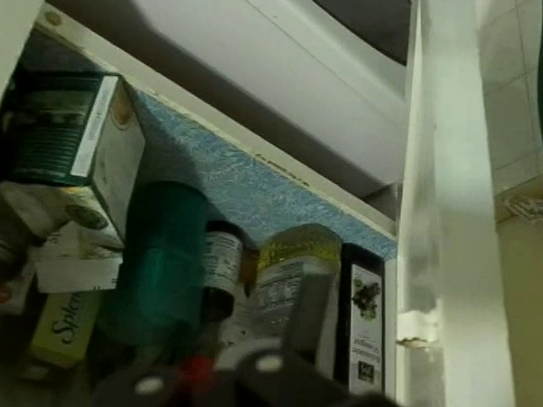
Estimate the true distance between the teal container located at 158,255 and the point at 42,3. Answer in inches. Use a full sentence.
A straight line from the teal container located at 158,255 to the point at 42,3 would be 9.4 inches long.

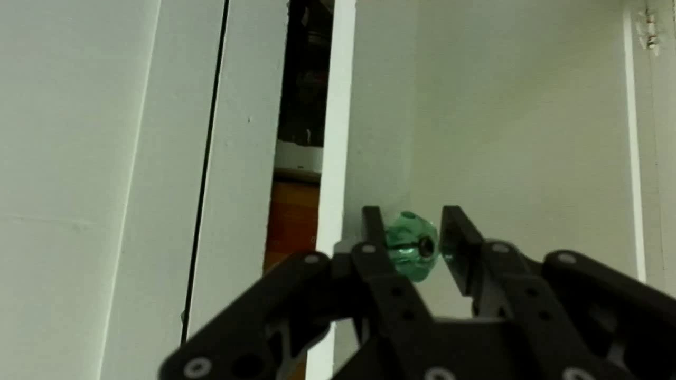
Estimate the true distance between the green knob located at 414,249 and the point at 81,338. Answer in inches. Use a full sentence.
A straight line from the green knob located at 414,249 to the point at 81,338 would be 7.8 inches long.

